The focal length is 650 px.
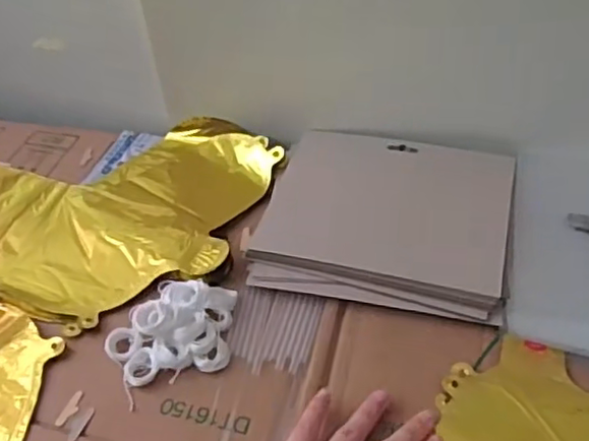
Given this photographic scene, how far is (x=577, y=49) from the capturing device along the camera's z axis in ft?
2.272

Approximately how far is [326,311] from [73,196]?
27.2cm

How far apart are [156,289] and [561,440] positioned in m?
0.307

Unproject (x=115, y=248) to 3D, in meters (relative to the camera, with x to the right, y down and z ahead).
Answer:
(-0.153, 0.024, 0.553)

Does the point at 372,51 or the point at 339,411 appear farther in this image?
the point at 372,51

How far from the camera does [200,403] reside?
0.452 meters

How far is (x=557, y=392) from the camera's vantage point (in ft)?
1.448

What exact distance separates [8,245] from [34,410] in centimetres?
17.4

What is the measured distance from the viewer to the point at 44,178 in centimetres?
63.4

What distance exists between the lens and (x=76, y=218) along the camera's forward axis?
1.911ft

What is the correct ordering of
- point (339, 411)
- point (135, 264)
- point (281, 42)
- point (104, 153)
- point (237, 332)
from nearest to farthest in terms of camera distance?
point (339, 411), point (237, 332), point (135, 264), point (104, 153), point (281, 42)

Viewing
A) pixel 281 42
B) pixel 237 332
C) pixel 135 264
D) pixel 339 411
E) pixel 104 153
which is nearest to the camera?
pixel 339 411

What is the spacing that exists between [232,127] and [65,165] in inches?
6.85

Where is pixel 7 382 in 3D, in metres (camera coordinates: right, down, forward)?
(-0.206, 0.116, 0.461)

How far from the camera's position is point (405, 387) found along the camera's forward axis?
0.453m

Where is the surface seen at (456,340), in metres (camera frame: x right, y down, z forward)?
(0.115, 0.086, 0.476)

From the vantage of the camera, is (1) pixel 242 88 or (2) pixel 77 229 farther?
(1) pixel 242 88

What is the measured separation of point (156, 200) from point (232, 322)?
0.168m

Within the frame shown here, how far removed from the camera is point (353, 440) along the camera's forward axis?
41.3 centimetres

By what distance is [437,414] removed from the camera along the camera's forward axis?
1.434 ft

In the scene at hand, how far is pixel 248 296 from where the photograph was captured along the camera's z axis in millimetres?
514

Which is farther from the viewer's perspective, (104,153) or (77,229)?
(104,153)

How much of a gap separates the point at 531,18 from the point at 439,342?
1.349ft
